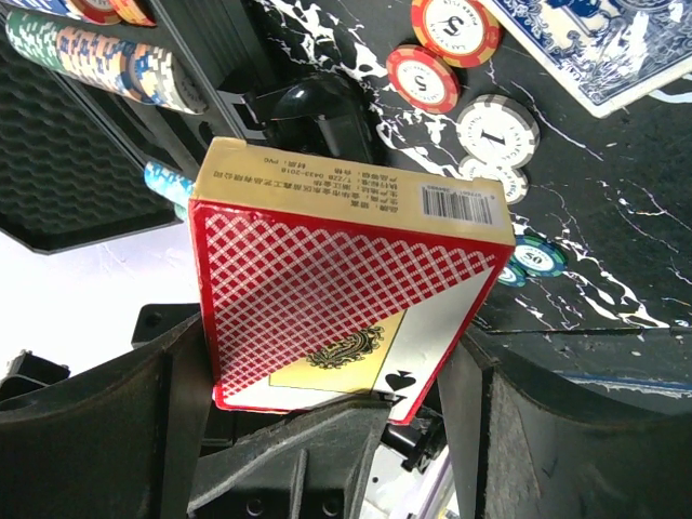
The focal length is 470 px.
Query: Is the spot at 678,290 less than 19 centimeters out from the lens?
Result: no
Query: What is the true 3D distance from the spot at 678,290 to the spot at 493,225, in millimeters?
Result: About 216 millimeters.
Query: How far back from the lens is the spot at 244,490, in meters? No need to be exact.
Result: Approximately 0.18 meters.
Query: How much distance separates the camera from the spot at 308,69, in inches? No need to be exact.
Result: 11 inches.
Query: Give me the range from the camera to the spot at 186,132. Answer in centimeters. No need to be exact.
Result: The camera is 35 centimeters from the spot at 186,132.
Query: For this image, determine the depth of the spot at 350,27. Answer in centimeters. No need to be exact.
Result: About 23 centimeters.
